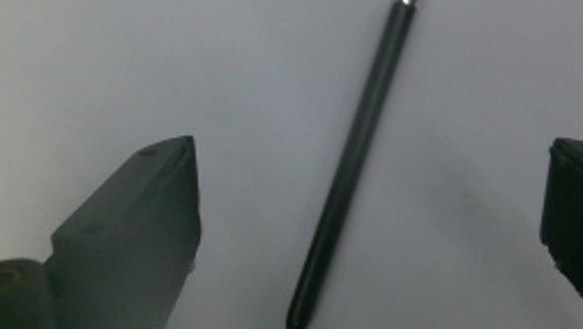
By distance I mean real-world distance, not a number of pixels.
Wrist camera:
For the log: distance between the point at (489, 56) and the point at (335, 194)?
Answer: 6.1 centimeters
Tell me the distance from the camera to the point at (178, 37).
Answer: 15.6 centimeters
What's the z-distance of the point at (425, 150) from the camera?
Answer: 14.7 centimeters
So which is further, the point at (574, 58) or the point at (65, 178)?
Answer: The point at (65, 178)
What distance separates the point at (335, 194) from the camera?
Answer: 14.7 centimeters
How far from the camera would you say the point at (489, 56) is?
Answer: 14.3 centimeters
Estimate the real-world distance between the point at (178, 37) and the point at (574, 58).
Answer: 11.9 centimeters
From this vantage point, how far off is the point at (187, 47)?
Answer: 15.6 centimeters
